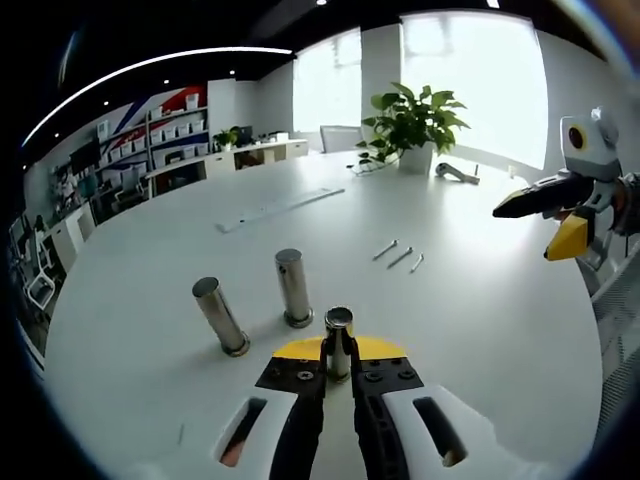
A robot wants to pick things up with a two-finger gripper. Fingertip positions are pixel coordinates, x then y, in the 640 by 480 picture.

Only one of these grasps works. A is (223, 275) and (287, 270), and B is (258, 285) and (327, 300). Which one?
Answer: B

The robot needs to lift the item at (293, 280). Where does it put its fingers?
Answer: [[273, 296], [312, 281]]

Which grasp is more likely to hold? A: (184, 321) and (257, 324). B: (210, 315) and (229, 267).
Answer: A

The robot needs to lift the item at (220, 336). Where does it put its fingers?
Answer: [[196, 329], [244, 304]]

